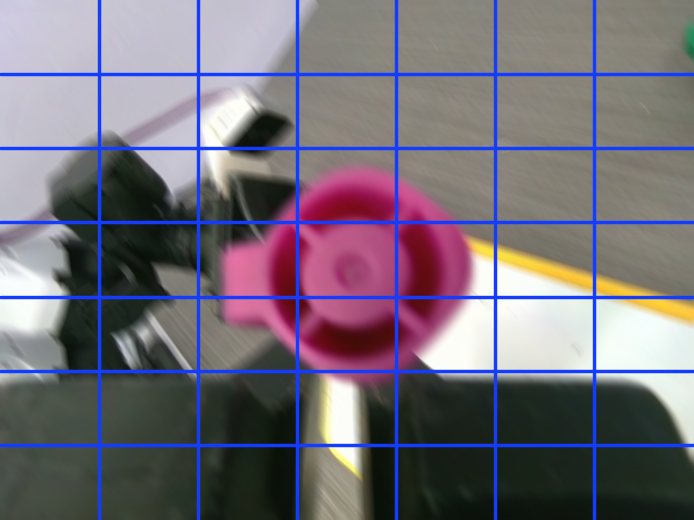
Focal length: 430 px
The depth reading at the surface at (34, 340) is 363 mm.
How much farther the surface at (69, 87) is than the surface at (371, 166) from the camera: 89 mm.
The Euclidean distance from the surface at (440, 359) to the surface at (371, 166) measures 279 mm.
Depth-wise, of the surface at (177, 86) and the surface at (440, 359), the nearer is the surface at (440, 359).
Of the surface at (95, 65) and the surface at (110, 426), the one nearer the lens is the surface at (110, 426).
